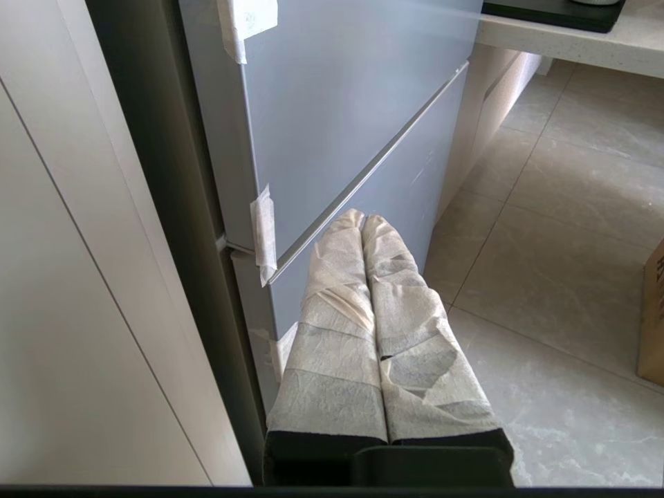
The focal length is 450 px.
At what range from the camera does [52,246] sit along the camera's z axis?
309 mm

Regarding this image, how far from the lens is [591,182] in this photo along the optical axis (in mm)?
1959

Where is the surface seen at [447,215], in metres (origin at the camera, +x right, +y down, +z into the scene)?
(0.447, -0.130, 1.772)

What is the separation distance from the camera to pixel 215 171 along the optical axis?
0.38m

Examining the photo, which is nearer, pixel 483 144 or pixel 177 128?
pixel 177 128

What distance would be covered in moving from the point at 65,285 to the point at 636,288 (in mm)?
1690

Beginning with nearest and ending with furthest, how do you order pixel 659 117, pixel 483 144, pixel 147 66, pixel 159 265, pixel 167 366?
pixel 147 66 → pixel 159 265 → pixel 167 366 → pixel 483 144 → pixel 659 117

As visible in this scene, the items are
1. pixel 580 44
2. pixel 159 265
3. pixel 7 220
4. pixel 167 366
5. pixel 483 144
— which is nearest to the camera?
pixel 7 220

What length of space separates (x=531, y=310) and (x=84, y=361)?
1.36 meters

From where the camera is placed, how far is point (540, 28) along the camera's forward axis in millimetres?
751

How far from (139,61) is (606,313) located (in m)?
1.53

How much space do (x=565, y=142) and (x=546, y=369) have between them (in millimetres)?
1330

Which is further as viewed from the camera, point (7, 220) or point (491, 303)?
point (491, 303)

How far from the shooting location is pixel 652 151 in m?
2.15

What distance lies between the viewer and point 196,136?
359 mm

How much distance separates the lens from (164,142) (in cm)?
36.9

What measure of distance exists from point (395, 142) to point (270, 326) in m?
0.31

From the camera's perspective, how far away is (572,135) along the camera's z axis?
7.344 feet

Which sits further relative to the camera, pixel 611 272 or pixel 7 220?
pixel 611 272

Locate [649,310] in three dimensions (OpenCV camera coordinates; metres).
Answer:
(0.949, 0.186, 1.370)

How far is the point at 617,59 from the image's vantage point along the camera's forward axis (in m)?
0.68

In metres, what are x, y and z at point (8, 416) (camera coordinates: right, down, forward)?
(-0.240, 0.125, 0.328)

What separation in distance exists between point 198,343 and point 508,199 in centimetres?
162.1
